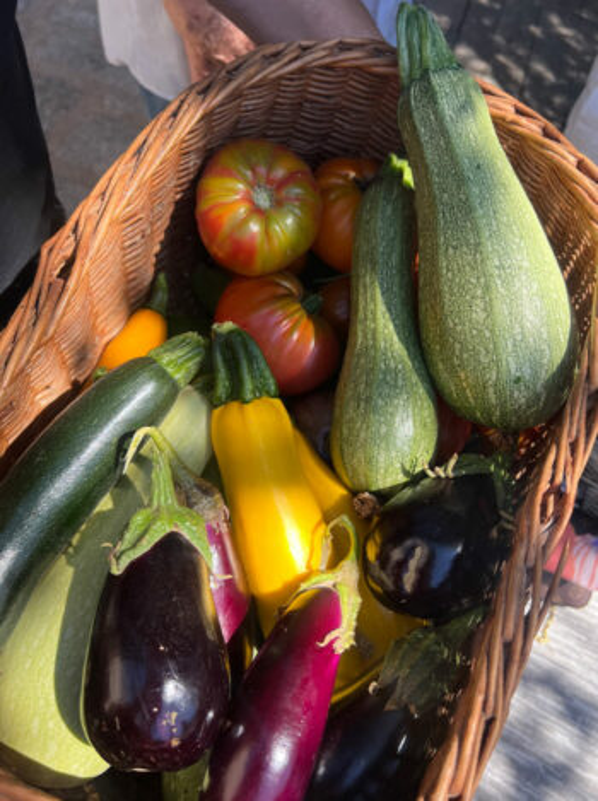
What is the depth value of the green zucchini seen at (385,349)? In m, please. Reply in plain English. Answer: Measured from the camera, the green zucchini seen at (385,349) is 0.679 m away.
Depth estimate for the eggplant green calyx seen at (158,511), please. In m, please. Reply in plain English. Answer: From the viewpoint of this photo, the eggplant green calyx seen at (158,511) is 0.585 m away.
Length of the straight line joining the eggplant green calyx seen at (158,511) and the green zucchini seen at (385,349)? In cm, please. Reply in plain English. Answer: Going straight from the eggplant green calyx seen at (158,511) to the green zucchini seen at (385,349) covers 18.3 cm.
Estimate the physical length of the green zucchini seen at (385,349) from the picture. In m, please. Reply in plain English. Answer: The longest side of the green zucchini seen at (385,349) is approximately 0.204 m.
